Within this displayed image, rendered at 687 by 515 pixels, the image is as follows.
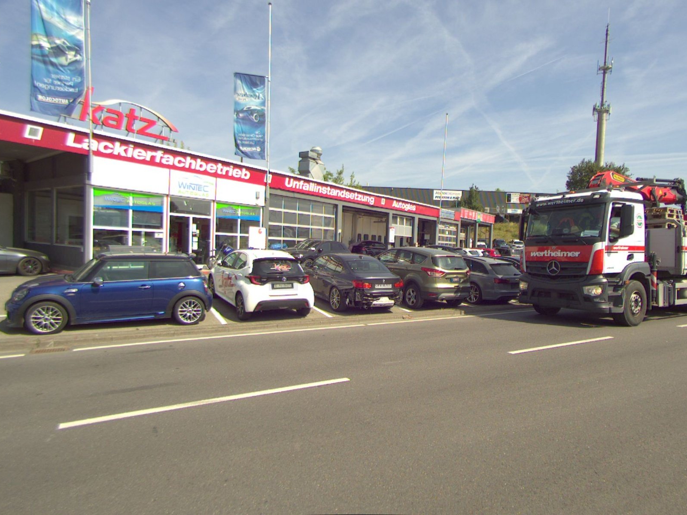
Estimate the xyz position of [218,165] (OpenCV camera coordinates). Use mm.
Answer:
(-5314, -3747, 18264)

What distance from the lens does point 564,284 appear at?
34.7ft

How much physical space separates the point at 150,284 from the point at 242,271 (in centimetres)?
195

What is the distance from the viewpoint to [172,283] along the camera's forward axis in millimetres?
8969

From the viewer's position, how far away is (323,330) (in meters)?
8.60

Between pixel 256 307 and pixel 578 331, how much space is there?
6859 mm

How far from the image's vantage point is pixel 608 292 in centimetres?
967

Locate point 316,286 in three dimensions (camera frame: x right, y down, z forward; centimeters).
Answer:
(-64, 66, 1024)

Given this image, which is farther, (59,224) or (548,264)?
(59,224)

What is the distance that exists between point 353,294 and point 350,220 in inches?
1001

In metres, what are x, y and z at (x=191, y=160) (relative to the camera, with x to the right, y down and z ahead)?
(-6.08, -3.76, 17.27)

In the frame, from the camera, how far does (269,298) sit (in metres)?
9.62

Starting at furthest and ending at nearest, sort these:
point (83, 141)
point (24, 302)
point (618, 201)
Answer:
point (83, 141) > point (618, 201) > point (24, 302)

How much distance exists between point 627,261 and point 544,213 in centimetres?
237

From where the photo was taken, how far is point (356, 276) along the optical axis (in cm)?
1064

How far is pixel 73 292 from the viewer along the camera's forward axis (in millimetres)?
8173

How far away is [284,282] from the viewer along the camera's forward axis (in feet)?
32.4

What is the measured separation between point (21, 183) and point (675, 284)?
2302 centimetres

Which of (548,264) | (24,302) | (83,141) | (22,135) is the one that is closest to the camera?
(24,302)

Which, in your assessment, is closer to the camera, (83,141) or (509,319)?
(509,319)

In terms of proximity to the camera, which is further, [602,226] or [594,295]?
[602,226]

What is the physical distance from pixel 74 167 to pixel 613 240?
656 inches

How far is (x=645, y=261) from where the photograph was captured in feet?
33.5
